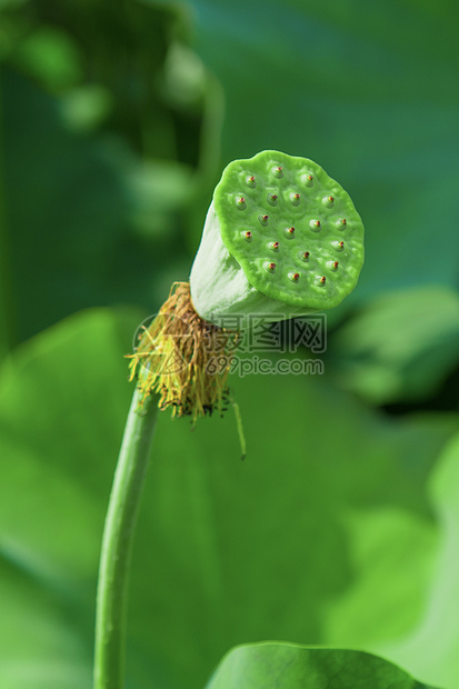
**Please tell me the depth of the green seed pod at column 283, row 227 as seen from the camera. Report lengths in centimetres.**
Approximately 44.8 centimetres.

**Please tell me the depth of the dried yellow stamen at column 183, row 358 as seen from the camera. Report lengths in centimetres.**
Approximately 48.9 centimetres.

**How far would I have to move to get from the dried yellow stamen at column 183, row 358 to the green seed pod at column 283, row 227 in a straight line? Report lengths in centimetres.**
Roughly 8.1 centimetres in a straight line.

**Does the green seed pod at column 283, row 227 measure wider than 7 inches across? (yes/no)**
No

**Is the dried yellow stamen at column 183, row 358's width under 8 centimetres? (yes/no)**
Yes

